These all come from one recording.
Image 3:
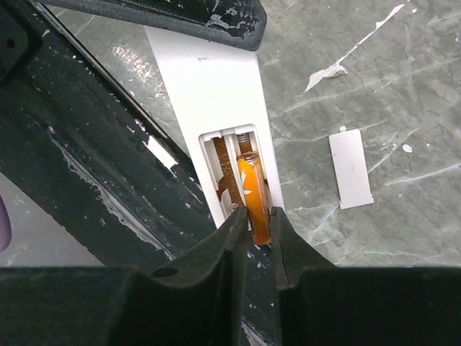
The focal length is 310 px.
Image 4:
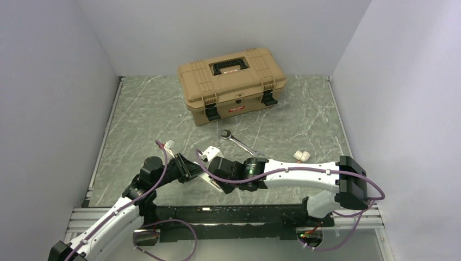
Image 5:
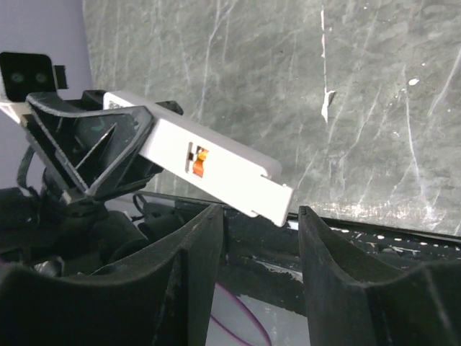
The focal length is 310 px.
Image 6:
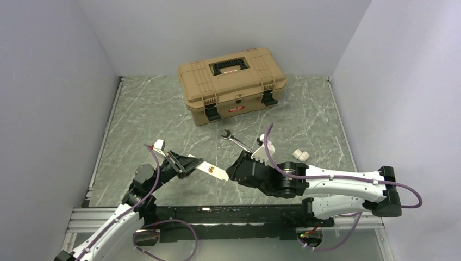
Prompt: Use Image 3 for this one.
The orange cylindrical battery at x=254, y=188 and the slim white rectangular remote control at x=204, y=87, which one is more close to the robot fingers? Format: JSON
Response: {"result": "orange cylindrical battery"}

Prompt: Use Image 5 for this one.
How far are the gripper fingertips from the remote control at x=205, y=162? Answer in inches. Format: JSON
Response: {"result_in": 2.8}

